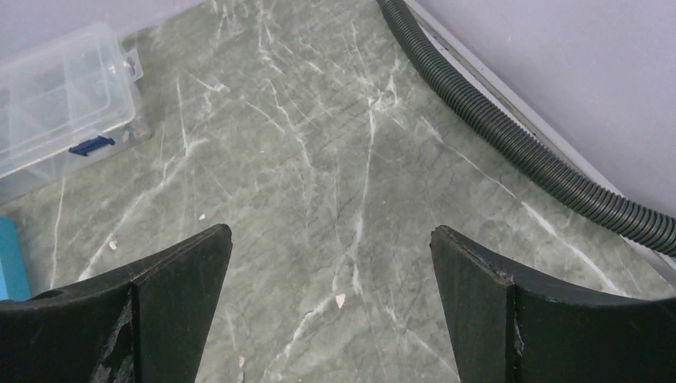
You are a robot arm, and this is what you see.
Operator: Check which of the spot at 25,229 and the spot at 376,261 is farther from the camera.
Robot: the spot at 25,229
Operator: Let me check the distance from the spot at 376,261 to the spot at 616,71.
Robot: 21.7 cm
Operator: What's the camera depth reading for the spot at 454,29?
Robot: 37.2 cm
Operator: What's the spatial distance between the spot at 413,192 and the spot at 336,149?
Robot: 7.7 cm
